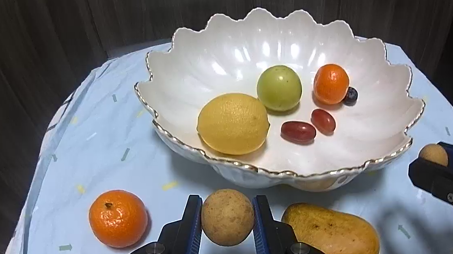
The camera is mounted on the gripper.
If the blueberry were picked up and set down at the white scalloped bowl @ (189, 58), it would have traveled across the image to the left.
Answer: to be horizontally centred in the photo, the yellow mango moves left.
The way the green fruit @ (279, 88) must go, vertically in the frame, to land at the yellow mango is down.
